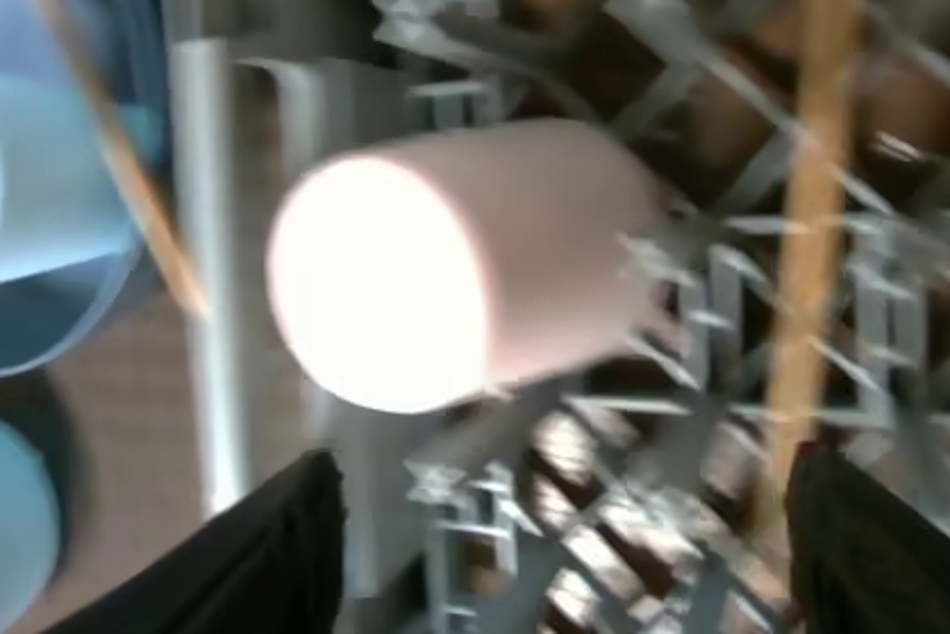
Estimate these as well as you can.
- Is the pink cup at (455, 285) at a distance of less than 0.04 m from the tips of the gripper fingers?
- No
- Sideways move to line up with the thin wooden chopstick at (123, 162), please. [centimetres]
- From here, 14.2 cm left.
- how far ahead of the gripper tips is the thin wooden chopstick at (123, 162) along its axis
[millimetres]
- I'd say 159 mm.
